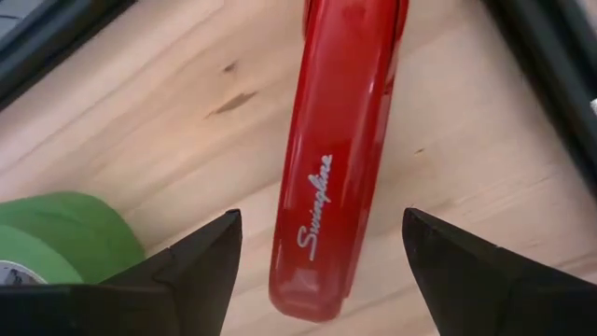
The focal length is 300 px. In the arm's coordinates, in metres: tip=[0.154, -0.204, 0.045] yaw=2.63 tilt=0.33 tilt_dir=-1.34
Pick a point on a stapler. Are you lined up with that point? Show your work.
Stapler: at (336, 168)
Spot straight below the gripper: (324, 221)
Gap right in the picture ≈ 0.004 m
Gap up in the picture ≈ 0.021 m
Picture right, in the arm's axes = (cos(yaw), sin(yaw)) = (cos(2.63), sin(2.63)) = (-0.872, 0.490)
Picture up, in the arm's axes = (-sin(yaw), cos(yaw)) = (-0.490, -0.872)
Move = gap right × picture right + gap up × picture up = 0.004 × (-0.872, 0.490) + 0.021 × (-0.490, -0.872) = (-0.014, -0.016) m
New position = tip + move = (0.154, -0.204) + (-0.014, -0.016) = (0.140, -0.220) m
Distance to move = √((-0.014)² + (-0.016)²) = 0.021 m
Lined up (within 0.02 m)? 0.021 ≥ 0.02, so no
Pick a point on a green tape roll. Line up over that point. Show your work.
Green tape roll: at (56, 247)
Spot straight below the gripper: (324, 221)
Gap right in the picture ≈ -0.141 m
Gap up in the picture ≈ -0.027 m
Picture right, in the arm's axes = (cos(yaw), sin(yaw)) = (cos(2.63), sin(2.63)) = (-0.872, 0.490)
Picture up, in the arm's axes = (-sin(yaw), cos(yaw)) = (-0.490, -0.872)
Move = gap right × picture right + gap up × picture up = -0.141 × (-0.872, 0.490) + (-0.027) × (-0.490, -0.872) = (0.136, -0.046) m
New position = tip + move = (0.154, -0.204) + (0.136, -0.046) = (0.290, -0.250) m
Distance to move = √(0.136² + (-0.046)²) = 0.144 m
Lined up already (within 0.02 m)? 0.144 ≥ 0.02, so no
